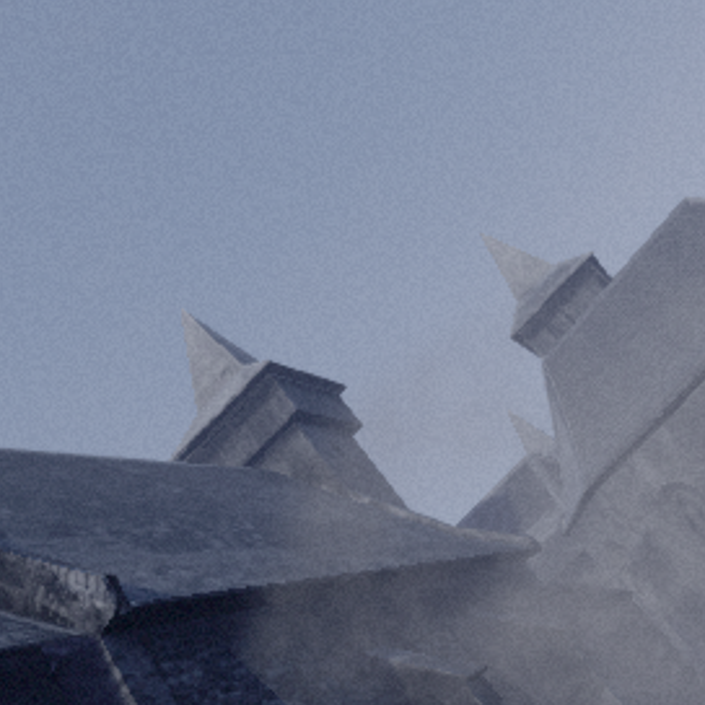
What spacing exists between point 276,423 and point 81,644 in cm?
1448

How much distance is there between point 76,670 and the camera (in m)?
8.29

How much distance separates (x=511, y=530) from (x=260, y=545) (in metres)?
18.7

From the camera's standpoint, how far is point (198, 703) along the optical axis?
8445 millimetres

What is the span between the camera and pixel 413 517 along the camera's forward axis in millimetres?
20765

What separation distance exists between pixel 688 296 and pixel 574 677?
497 inches

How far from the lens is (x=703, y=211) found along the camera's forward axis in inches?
929

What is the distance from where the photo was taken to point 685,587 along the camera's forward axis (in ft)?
67.9

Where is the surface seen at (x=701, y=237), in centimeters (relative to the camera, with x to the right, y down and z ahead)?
(1011, -330, 2325)

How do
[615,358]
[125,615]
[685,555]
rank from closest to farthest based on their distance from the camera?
[125,615] < [685,555] < [615,358]

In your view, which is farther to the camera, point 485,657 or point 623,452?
point 623,452

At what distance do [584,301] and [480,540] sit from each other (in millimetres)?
14405

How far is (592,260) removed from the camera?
31.6 metres

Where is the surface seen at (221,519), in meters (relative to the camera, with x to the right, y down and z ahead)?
(-2.25, 2.97, 14.82)

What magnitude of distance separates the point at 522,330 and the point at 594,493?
34.9 feet

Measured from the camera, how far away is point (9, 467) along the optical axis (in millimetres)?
14387

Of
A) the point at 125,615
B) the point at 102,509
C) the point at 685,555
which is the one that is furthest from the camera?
the point at 685,555

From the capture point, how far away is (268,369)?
23111 mm

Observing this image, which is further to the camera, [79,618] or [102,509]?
[102,509]

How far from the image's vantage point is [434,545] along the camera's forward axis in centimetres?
1707

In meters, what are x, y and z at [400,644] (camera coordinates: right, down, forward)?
(0.75, 4.35, 12.28)

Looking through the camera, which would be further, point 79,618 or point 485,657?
point 485,657

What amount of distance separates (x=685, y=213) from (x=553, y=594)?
12.4 metres
